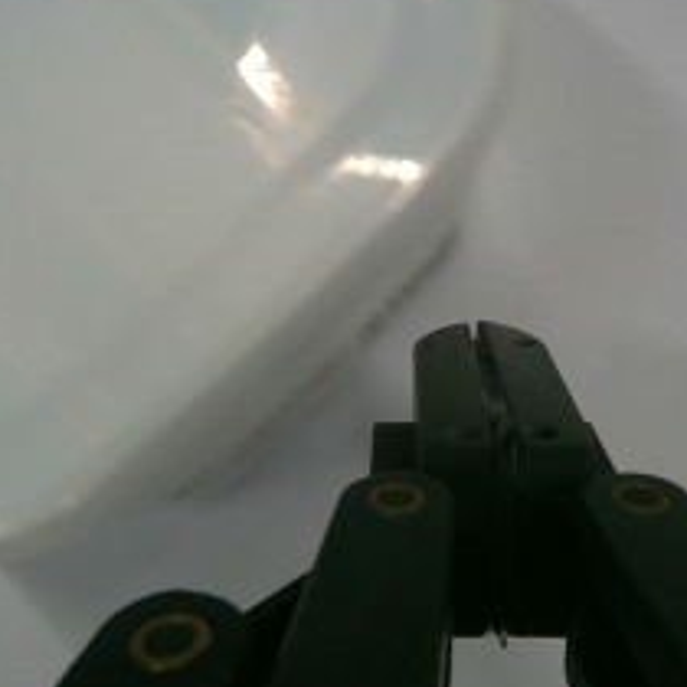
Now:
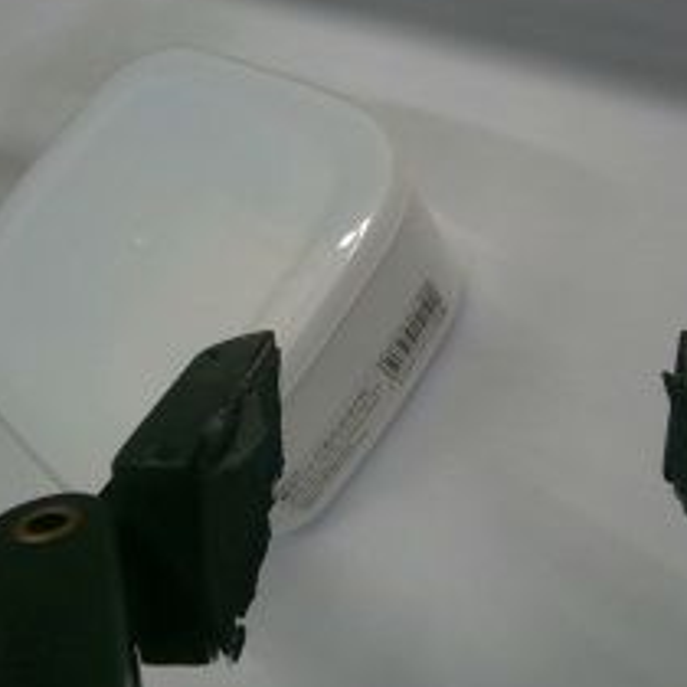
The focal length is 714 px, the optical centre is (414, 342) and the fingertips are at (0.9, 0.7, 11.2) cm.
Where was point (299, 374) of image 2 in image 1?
[280, 357]
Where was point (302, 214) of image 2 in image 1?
[315, 87]
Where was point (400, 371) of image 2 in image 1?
[377, 332]
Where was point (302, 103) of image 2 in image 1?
out of view
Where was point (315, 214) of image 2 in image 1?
[343, 99]
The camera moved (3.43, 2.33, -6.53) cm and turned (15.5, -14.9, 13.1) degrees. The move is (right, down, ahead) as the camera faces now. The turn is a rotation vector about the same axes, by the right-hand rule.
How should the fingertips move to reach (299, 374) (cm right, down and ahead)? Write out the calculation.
Match in image 1: (280, 357)
Lens distortion: small
Corrected for the turn = (280, 357) rotated by (-15.5, 14.9, -13.1) degrees = (495, 564)
Disparity in x = 495 - 299 = 196 px
Pixels from centre = 495 - 414 = 81 px
Depth = (focal length * move right - pixels from centre * move ahead) / disparity = (714 * 3.43 - 81 * (-6.53)) / 196 = (2449.02 - (-528.93)) / 196 = 2977.95 / 196 = 15.2 cm
Right of the camera = (x - centre x) * depth / focal length = (299 - 414) * 15.2 / 714 = -2.4 cm
Down from the camera = (y - centre y) * depth / focal length = (374 - 342) * 15.2 / 714 = 0.7 cm
From the fingertips = (right, down, depth) - fingertips = (-2.4, 0.7, 15.2) - (0.9, 0.7, 11.2) = (-3.3, 0.0, 4.0) cm
Would the fingertips close on that exact spot? no
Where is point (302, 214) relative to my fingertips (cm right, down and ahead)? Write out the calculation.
Match in image 1: (315, 87)
Lens distortion: small
Corrected for the turn = (315, 87) rotated by (-15.5, 14.9, -13.1) degrees = (471, 297)
Disparity in x = 471 - 302 = 169 px
Pixels from centre = 471 - 414 = 57 px
Depth = (focal length * move right - pixels from centre * move ahead) / disparity = (714 * 3.43 - 57 * (-6.53)) / 169 = (2449.02 - (-372.21)) / 169 = 2821.23 / 169 = 16.7 cm
Right of the camera = (x - centre x) * depth / focal length = (302 - 414) * 16.7 / 714 = -2.6 cm
Down from the camera = (y - centre y) * depth / focal length = (214 - 342) * 16.7 / 714 = -3.0 cm
From the fingertips = (right, down, depth) - fingertips = (-2.6, -3.0, 16.7) - (0.9, 0.7, 11.2) = (-3.5, -3.7, 5.5) cm
Would the fingertips close on that exact spot? no
